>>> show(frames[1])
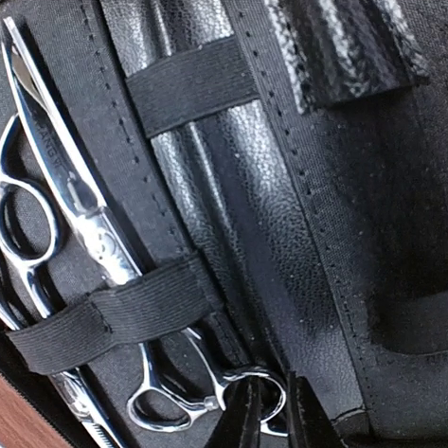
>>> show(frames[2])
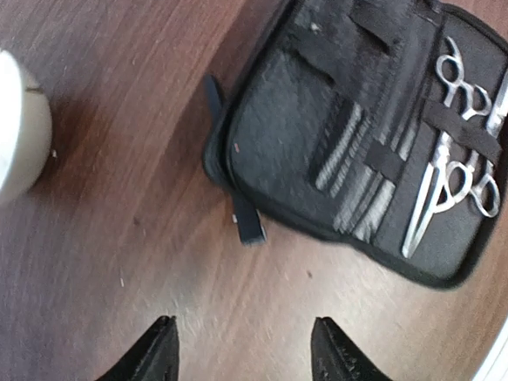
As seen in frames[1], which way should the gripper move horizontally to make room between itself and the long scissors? Right.
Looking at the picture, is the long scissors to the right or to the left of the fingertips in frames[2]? Right.
